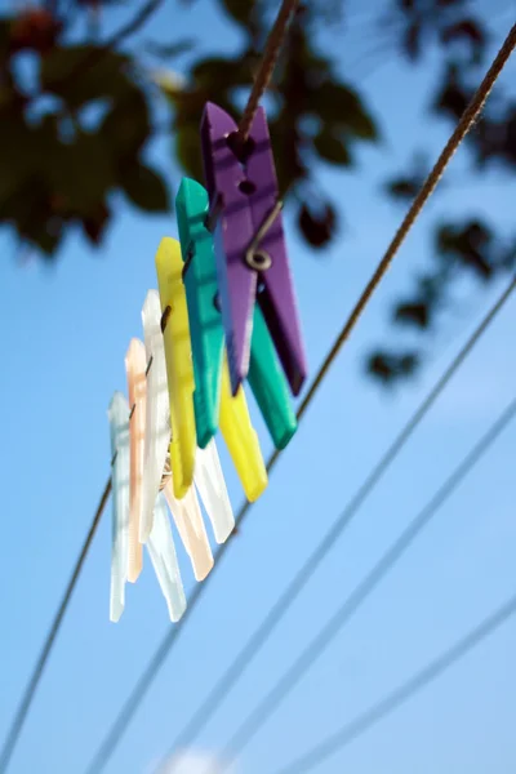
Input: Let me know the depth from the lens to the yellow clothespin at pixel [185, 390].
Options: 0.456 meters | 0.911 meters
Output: 0.456 meters
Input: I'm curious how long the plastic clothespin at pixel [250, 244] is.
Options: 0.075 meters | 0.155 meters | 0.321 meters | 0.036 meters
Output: 0.075 meters
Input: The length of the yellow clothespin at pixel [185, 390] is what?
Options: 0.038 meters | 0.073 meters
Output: 0.073 meters
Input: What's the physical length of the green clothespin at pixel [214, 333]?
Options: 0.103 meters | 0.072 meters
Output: 0.072 meters
